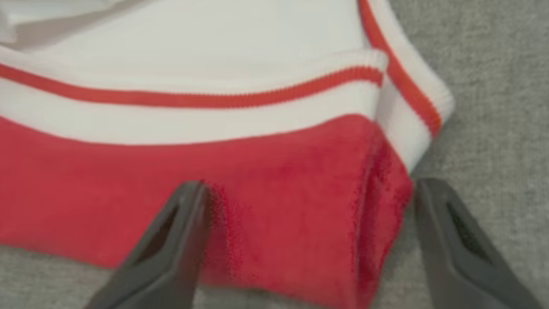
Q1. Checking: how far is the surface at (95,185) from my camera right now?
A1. Roughly 12.3 centimeters from the viewpoint.

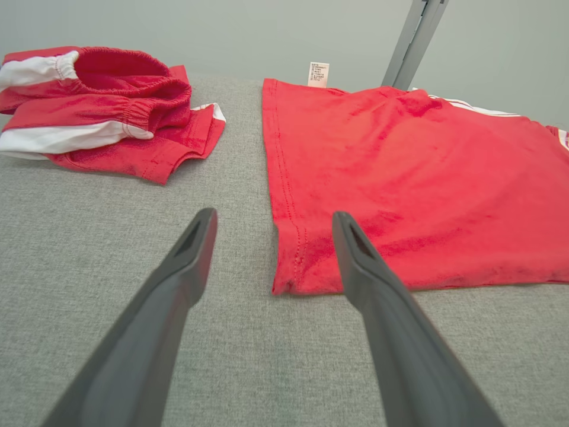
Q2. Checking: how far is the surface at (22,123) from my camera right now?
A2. Roughly 19.7 centimeters from the viewpoint.

